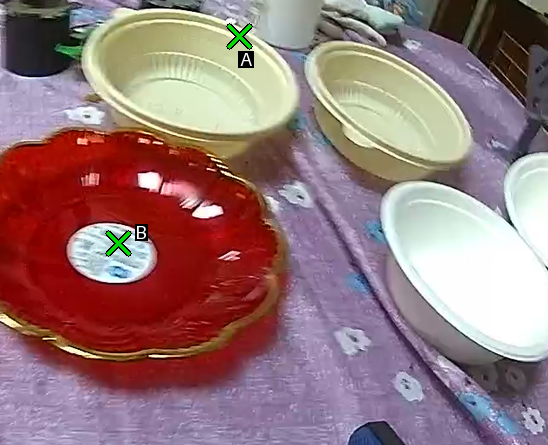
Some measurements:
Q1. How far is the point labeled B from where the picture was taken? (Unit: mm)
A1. Depth: 270 mm.

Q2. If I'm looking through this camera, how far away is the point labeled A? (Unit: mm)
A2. The depth is 391 mm.

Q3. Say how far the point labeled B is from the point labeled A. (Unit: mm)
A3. 207 mm

